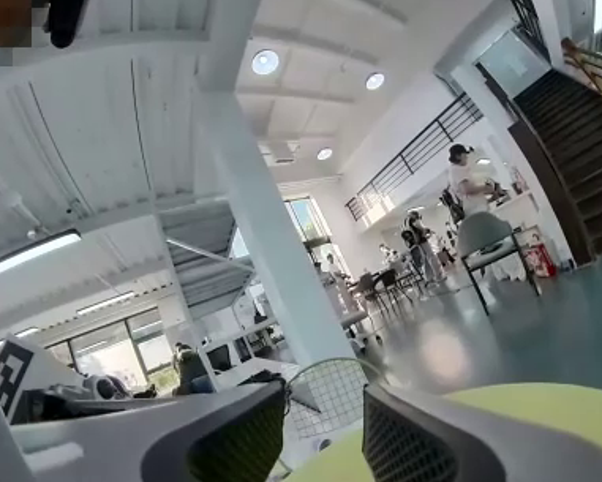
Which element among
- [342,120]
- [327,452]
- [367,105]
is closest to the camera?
[327,452]

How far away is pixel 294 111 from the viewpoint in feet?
21.651

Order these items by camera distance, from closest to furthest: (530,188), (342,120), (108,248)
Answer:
(530,188)
(108,248)
(342,120)

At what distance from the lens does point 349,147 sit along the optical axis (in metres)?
7.715

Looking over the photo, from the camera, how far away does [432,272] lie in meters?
4.085

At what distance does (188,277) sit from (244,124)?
1045 millimetres

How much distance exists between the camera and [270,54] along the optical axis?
149.00 inches

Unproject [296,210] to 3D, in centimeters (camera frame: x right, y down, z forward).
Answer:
(-14.6, -89.2, 709.2)

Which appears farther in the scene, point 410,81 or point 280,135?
point 280,135

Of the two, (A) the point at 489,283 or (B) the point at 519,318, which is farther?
(A) the point at 489,283

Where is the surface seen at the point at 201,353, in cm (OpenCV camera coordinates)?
(-52.1, 56.2, 110.6)

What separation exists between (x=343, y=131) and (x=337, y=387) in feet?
26.940

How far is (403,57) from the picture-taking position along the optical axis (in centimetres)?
543.7

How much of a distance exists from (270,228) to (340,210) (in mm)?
6388

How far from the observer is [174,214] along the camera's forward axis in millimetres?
1446

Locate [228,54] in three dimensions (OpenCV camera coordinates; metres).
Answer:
(-0.490, -1.221, 1.361)

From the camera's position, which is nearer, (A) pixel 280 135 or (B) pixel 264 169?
(B) pixel 264 169

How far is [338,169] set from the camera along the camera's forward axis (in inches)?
322.73

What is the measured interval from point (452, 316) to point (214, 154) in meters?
2.464

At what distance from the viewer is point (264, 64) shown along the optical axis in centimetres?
392.8

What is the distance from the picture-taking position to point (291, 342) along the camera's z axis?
1.187 m

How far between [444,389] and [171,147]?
2.900 meters

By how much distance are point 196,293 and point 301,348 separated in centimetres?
102.7
